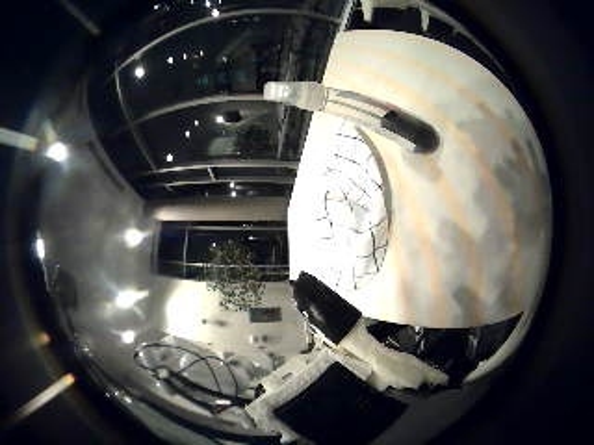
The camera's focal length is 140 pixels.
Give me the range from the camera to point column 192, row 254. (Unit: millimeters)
The depth is 3319 mm.
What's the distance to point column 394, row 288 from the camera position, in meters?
0.219 m, roughly.
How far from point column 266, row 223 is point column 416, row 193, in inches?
Close to 151.4 in.
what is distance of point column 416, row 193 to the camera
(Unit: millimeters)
Somewhere near 185 mm.
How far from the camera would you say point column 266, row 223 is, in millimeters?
It's about 3890 mm away.
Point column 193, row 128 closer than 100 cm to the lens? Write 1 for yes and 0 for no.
0
